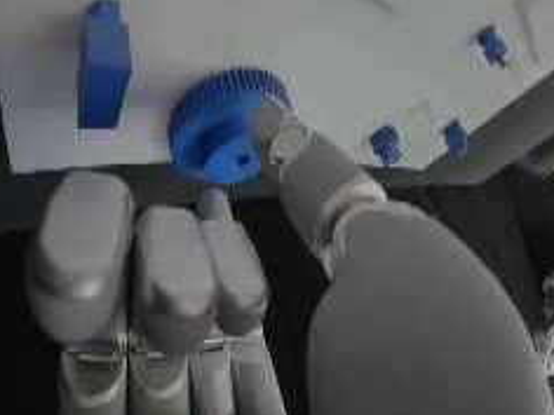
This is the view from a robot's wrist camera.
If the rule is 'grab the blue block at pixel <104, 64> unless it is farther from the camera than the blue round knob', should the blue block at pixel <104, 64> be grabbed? yes
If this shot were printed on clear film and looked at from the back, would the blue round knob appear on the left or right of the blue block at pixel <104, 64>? left
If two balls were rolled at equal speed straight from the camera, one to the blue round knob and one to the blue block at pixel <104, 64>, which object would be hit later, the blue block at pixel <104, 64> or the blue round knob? the blue round knob
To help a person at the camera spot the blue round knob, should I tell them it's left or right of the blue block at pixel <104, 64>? right
